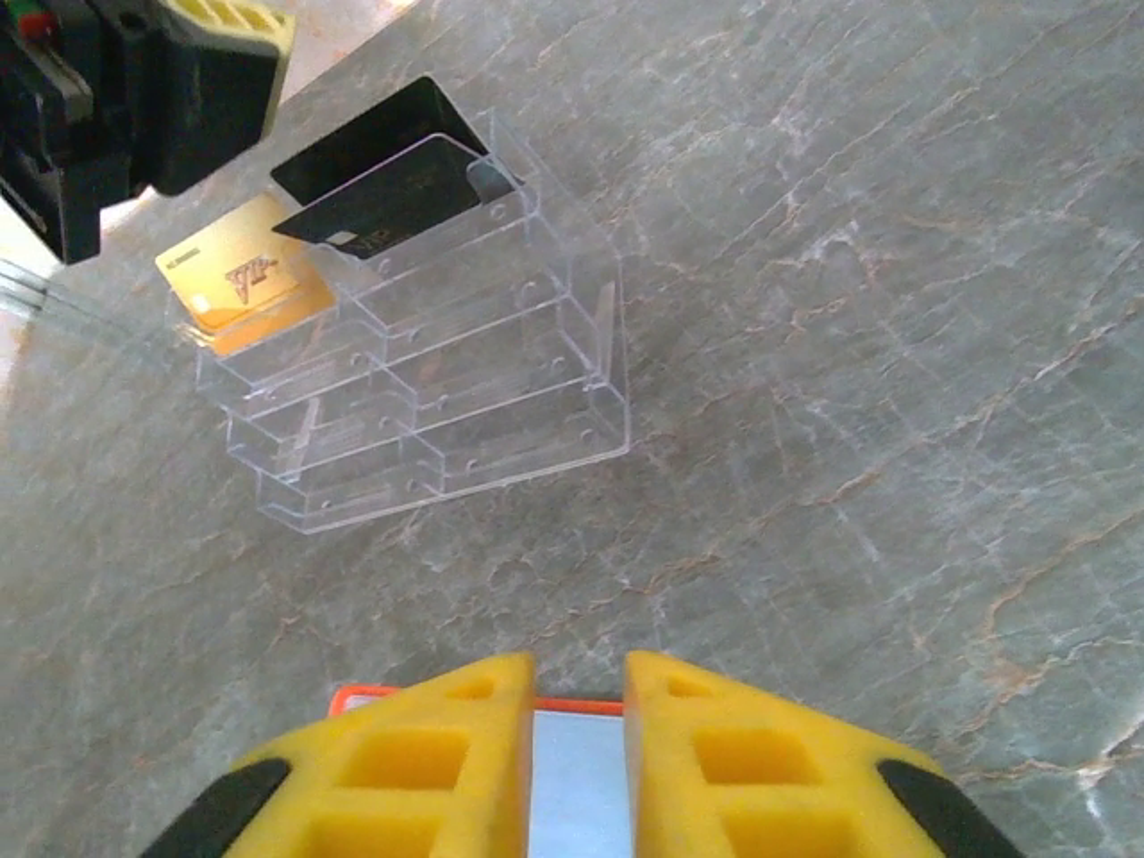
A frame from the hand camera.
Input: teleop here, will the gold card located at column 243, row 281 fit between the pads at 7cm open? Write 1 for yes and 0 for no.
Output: 1
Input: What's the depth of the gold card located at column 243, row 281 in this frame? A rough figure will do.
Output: 32cm
